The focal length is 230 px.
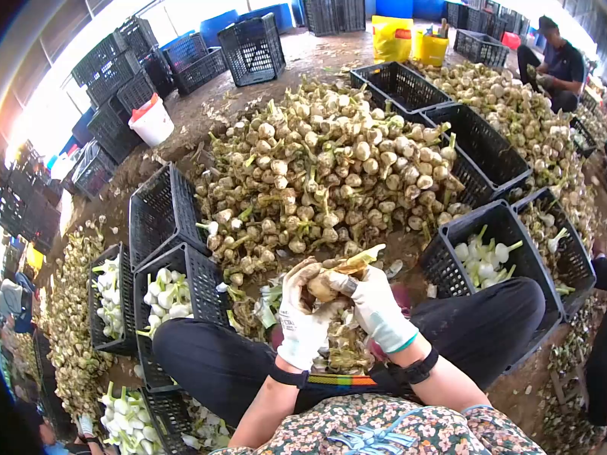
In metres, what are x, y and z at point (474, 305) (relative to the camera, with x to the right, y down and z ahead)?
(0.301, 0.139, 0.316)

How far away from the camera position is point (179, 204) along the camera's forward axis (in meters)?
0.838

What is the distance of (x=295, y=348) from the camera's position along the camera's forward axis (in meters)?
0.304

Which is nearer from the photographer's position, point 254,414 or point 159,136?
point 254,414

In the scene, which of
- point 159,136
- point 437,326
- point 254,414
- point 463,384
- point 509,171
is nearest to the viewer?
point 463,384

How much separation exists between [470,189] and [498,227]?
0.185m

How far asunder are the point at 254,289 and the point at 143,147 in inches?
51.04

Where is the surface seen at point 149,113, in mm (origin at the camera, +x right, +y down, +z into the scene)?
(-915, -658, 1014)

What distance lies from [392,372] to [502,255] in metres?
0.566

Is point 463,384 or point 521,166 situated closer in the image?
point 463,384

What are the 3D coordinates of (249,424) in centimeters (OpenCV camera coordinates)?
(-9.5, 29.8, 25.6)

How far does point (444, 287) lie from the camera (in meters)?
0.596

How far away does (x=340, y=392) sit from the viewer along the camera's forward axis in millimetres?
450

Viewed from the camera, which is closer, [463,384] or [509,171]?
[463,384]

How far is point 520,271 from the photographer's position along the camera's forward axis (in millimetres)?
475

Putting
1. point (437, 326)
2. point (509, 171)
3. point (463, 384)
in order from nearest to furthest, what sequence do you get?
point (463, 384)
point (437, 326)
point (509, 171)

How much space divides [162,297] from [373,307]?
68.9cm

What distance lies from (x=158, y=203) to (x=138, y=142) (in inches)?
26.86

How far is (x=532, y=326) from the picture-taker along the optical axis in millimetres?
228

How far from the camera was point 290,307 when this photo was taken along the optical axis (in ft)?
1.044

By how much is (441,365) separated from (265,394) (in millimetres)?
263

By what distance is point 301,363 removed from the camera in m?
0.305

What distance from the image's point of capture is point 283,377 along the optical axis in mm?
291
